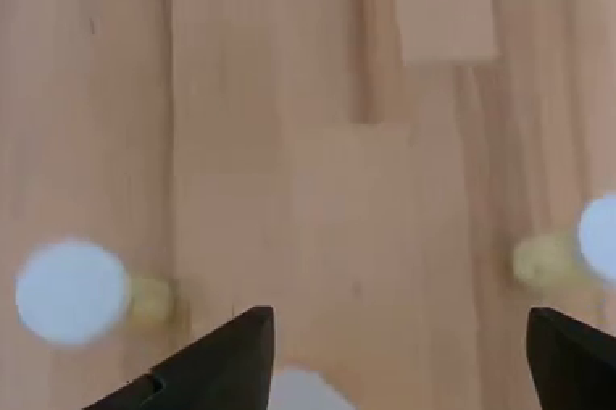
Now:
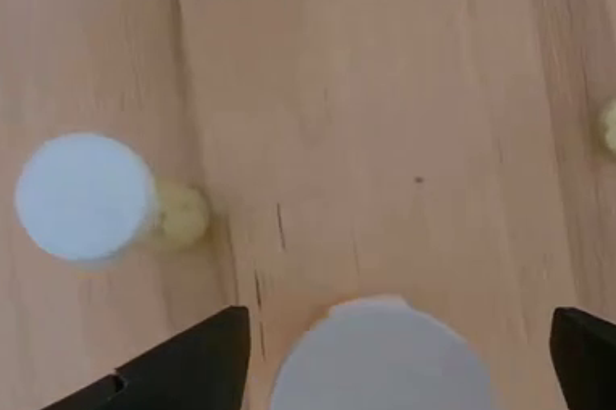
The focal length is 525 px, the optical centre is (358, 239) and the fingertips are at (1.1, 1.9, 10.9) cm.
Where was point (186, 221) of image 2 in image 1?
[152, 306]
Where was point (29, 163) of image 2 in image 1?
[30, 262]
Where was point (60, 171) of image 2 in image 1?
[56, 271]
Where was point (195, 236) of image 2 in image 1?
[159, 319]
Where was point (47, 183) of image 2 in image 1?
[44, 279]
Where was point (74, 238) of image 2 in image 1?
[58, 324]
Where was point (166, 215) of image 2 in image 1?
[135, 300]
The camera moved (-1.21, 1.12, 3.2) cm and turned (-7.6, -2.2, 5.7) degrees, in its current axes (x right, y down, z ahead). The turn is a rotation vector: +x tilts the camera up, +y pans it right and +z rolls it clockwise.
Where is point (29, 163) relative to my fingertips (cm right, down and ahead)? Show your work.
Match in image 1: (30, 262)
Lens distortion: small
Without the rotation = (30, 262) rotated by (7.6, 2.2, -5.7) degrees = (58, 223)
Disparity in y = 223 - 163 = 60 px
Pixels from centre = 223 - 239 = -16 px
Depth = (focal length * move down - pixels from centre * move ahead) / disparity = (525 * 1.12 - (-16) * 3.2) / 60 = (588 - (-51.2)) / 60 = 639.2 / 60 = 10.7 cm
Right of the camera = (x - centre x) * depth / focal length = (29 - 358) * 10.7 / 525 = -6.7 cm
Down from the camera = (y - centre y) * depth / focal length = (163 - 239) * 10.7 / 525 = -1.5 cm
From the fingertips = (right, down, depth) - fingertips = (-6.7, -1.5, 10.7) - (1.1, 1.9, 10.9) = (-7.8, -3.4, -0.2) cm
Would closing now pinch that exact spot? no
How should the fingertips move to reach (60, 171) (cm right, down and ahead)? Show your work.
Match in image 1: (56, 271)
Lens distortion: small
Without the rotation = (56, 271) rotated by (7.6, 2.2, -5.7) degrees = (84, 230)
Disparity in y = 230 - 171 = 59 px
Pixels from centre = 230 - 239 = -9 px
Depth = (focal length * move down - pixels from centre * move ahead) / disparity = (525 * 1.12 - (-9) * 3.2) / 59 = (588 - (-28.8)) / 59 = 616.8 / 59 = 10.5 cm
Right of the camera = (x - centre x) * depth / focal length = (60 - 358) * 10.5 / 525 = -6.0 cm
Down from the camera = (y - centre y) * depth / focal length = (171 - 239) * 10.5 / 525 = -1.4 cm
From the fingertips = (right, down, depth) - fingertips = (-6.0, -1.4, 10.5) - (1.1, 1.9, 10.9) = (-7.1, -3.3, -0.4) cm
Would closing now pinch that exact spot? no
